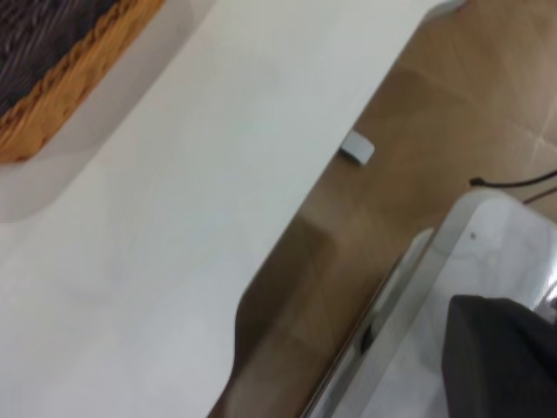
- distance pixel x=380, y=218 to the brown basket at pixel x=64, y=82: 998 mm
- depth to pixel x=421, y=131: 1355 mm
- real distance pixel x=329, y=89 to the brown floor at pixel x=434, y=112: 1007 mm
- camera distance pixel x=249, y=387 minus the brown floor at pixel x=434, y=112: -271 mm
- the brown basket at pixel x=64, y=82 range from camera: 342 mm
